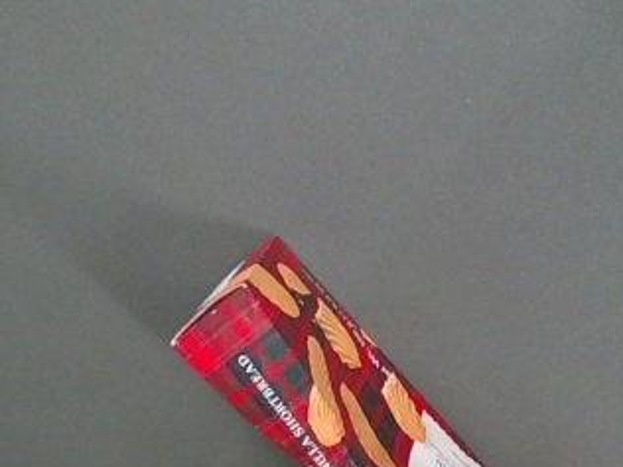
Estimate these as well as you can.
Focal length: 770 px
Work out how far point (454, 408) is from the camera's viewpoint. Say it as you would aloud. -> Forty-one centimetres
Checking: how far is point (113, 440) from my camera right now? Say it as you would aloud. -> Forty-three centimetres
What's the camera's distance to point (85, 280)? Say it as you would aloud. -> Forty-two centimetres
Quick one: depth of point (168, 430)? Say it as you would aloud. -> Forty-three centimetres
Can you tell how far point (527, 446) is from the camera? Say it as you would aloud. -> Forty-one centimetres
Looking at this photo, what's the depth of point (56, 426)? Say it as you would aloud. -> Forty-three centimetres
